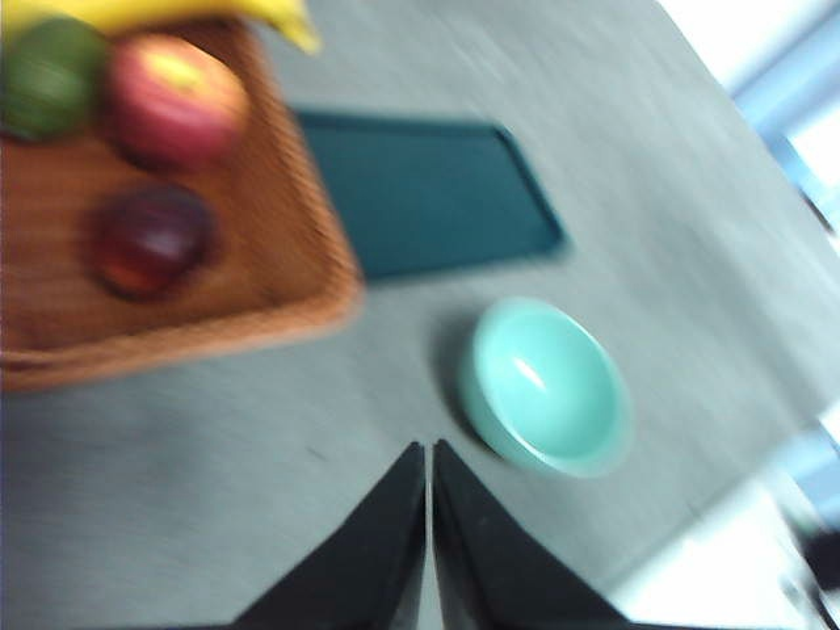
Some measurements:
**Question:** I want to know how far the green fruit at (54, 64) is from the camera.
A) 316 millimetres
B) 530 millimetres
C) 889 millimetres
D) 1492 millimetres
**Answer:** A)

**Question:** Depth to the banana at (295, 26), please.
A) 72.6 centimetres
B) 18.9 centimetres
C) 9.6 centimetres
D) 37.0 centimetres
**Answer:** D)

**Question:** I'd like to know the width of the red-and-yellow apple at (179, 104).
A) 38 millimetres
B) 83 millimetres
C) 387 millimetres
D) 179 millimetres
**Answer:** B)

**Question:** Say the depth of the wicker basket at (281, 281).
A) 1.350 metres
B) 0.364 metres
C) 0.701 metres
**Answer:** B)

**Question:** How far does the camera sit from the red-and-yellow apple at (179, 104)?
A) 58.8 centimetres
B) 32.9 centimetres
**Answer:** B)

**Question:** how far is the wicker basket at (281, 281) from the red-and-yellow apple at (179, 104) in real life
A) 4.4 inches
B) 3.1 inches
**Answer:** A)

